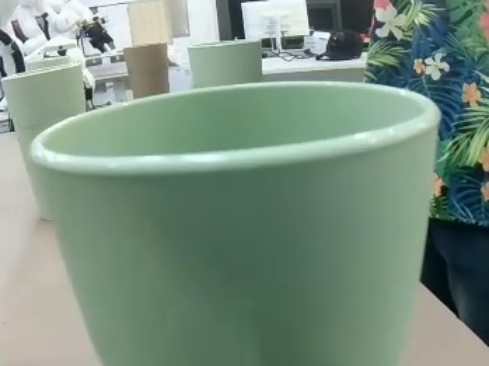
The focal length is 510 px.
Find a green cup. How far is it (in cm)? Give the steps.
Location: (222, 63)
Edge pixels: (191, 67), (261, 60)
Span in pixels = √((261 - 191)² + (67 - 60)²) = 70 px
Real span ≈ 8.0 cm
Distance = focal length · real span / span in pixels = 510 · 8.0 / 70 = 58.3 cm
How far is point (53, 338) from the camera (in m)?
0.322
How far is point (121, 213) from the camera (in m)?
0.066
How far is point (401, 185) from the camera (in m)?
0.068
